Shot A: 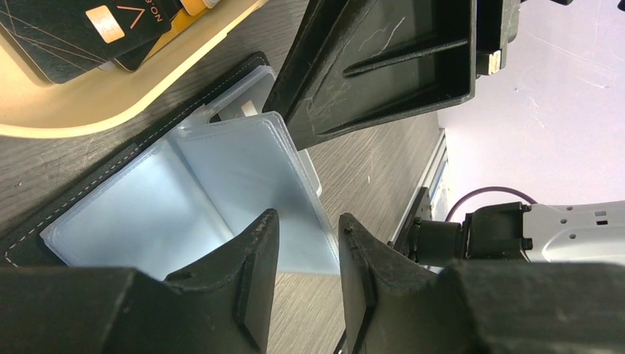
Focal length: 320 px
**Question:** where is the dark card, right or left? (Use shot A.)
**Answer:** left

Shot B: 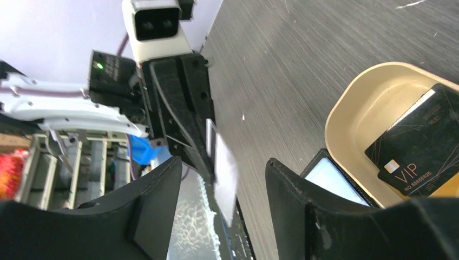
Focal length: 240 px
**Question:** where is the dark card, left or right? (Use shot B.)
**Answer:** right

